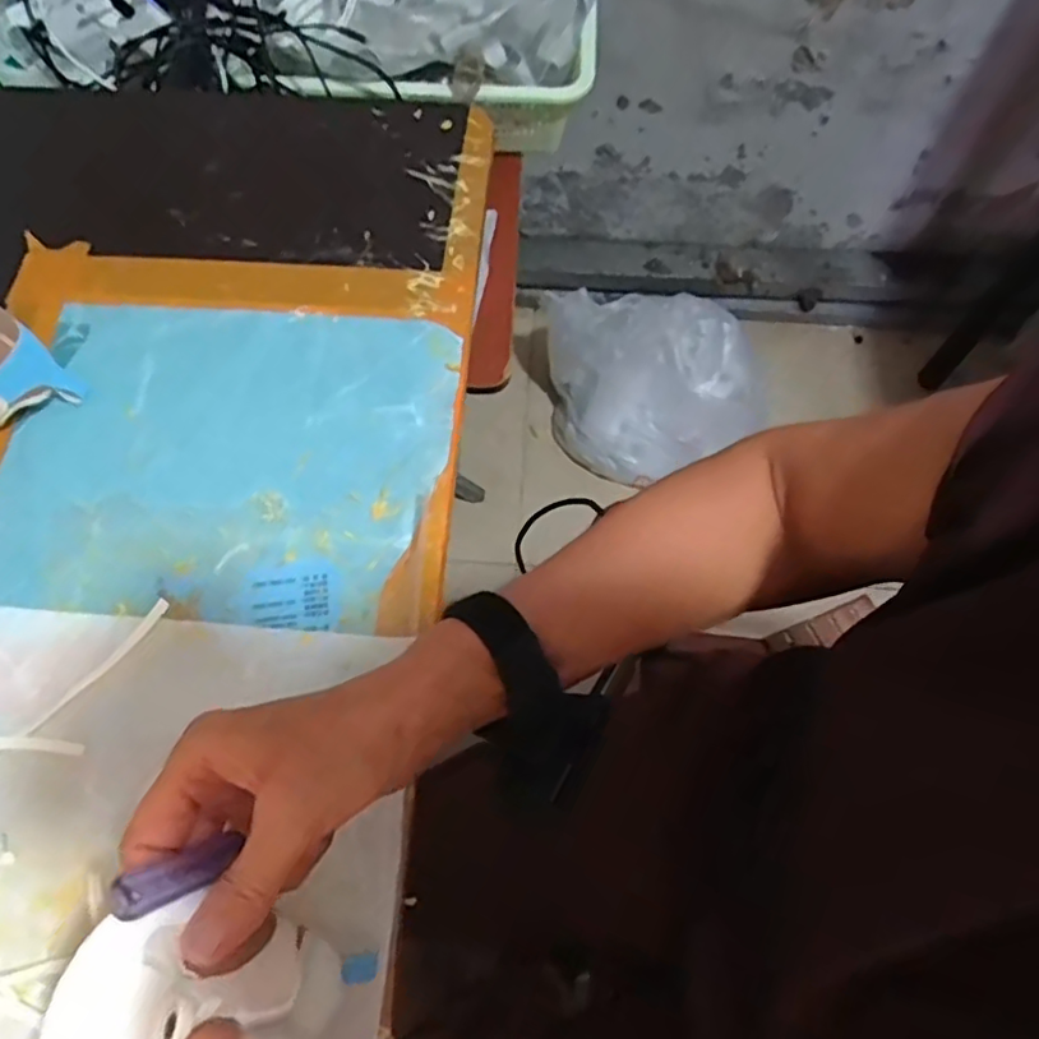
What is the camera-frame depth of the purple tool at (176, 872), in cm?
25.8
